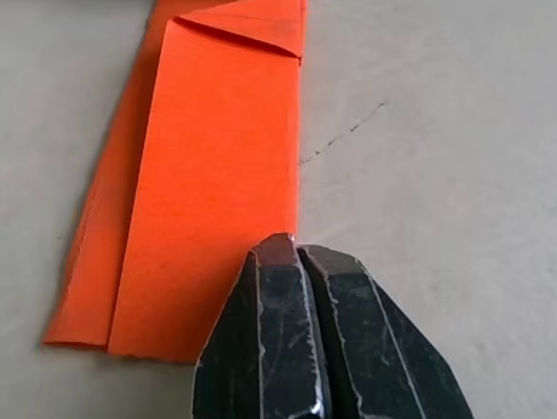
Q1. Is the point at 82,27 nearer than 300 millimetres to the camera or not?
A1. Yes

Q2. Does the camera see the point at 273,192 at a greater distance than the point at 199,399?
A2. Yes

Q3. How far from the point at 70,298 is the point at 82,27? Report lengths in millimetres. A rough figure will do.
A3. 80 millimetres

Q4. Can you tell me which is farther away, the point at 202,82 or the point at 89,16?
A4. The point at 89,16

Q5. Estimate, in the real 3D scene, the distance from the point at 202,82 to the point at 89,16. Report lengths in millimetres. A rough figure will do.
A5. 50 millimetres

Q6. How far does the point at 403,82 lie from the point of view of this shot? Report lengths in millimetres. A rough figure will do.
A6. 139 millimetres

Q7. What distance is the point at 70,298 from the camera at? Report lengths in millimetres. A rough figure will do.
A7. 100 millimetres

Q8. How far is it from the point at 199,399 over to the point at 273,192? Report lengths in millimetres. A rough figure will do.
A8. 53 millimetres

